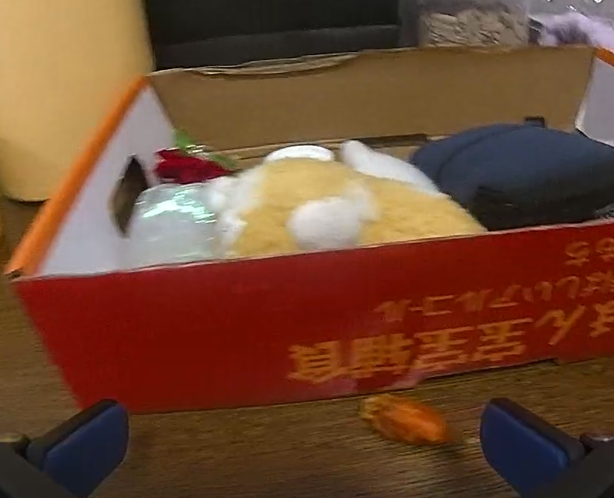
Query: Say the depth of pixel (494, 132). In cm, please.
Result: 24.7
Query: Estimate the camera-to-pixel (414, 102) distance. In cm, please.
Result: 36.5
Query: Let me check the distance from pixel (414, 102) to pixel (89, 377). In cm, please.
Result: 27.7
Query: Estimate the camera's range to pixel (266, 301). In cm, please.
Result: 16.6
